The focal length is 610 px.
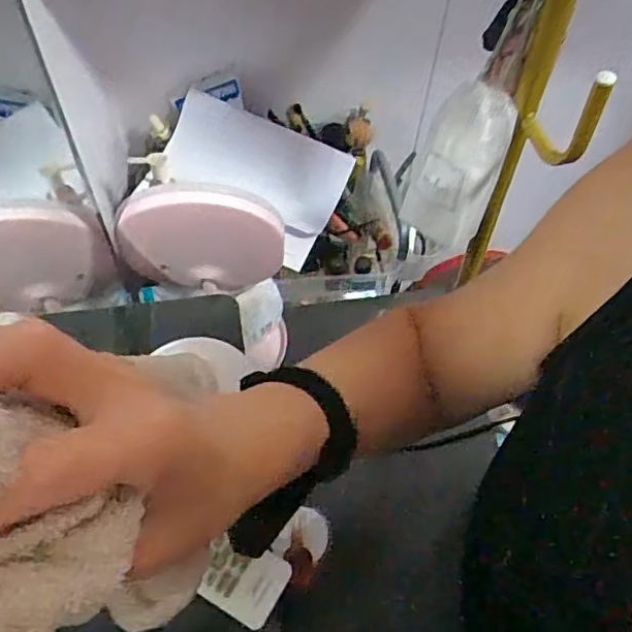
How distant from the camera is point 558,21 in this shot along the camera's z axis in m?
0.44

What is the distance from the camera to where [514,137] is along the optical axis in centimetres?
51.0

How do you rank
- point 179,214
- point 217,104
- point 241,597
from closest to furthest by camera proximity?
point 241,597, point 179,214, point 217,104

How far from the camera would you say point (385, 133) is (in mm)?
764

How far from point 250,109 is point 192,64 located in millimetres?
108

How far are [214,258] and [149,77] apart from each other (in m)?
0.24

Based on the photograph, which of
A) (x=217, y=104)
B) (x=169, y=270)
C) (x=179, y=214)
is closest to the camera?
(x=179, y=214)

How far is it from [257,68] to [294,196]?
0.14 m

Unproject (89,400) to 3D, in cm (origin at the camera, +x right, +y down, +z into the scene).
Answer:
(-7.6, 2.8, 20.5)

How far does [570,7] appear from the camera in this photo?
1.400 feet

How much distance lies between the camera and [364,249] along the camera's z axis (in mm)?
781

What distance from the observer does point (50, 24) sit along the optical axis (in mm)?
547

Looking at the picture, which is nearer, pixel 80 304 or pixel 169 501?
pixel 169 501

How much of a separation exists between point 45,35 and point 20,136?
0.597 ft

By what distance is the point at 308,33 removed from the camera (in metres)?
0.61

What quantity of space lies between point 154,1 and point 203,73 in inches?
5.83

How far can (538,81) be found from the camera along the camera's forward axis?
1.565ft

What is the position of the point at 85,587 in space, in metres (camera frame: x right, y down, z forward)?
(-0.066, 0.077, 0.174)

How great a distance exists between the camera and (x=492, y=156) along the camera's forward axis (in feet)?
1.68

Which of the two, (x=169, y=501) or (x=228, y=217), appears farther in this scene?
(x=228, y=217)

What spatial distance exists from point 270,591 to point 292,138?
18.97 inches

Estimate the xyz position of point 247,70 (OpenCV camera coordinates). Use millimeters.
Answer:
(-76, -271, 672)

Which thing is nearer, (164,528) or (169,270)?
(164,528)
